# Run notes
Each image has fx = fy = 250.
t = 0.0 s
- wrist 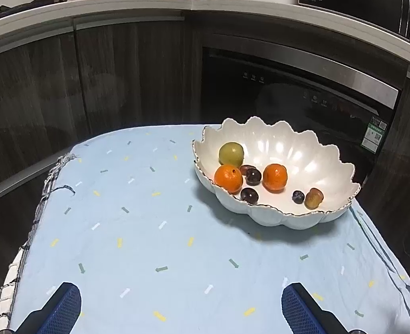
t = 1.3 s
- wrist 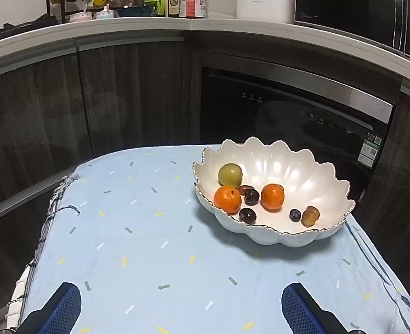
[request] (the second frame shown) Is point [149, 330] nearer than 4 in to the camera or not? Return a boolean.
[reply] False
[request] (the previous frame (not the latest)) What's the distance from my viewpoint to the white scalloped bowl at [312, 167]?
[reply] The camera is separated from the white scalloped bowl at [312, 167] by 17.9 in.
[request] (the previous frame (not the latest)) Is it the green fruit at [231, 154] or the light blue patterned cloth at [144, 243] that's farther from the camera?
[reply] Of the green fruit at [231, 154] and the light blue patterned cloth at [144, 243], the more distant from the viewpoint is the green fruit.
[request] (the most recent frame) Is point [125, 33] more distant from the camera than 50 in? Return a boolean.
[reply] False
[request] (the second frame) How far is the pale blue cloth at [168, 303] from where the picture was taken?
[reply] The pale blue cloth at [168, 303] lies at roughly 10.2 in from the camera.
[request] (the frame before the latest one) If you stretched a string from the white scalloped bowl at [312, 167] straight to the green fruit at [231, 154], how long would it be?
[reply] Measured point to point, the white scalloped bowl at [312, 167] and the green fruit at [231, 154] are 6.7 in apart.
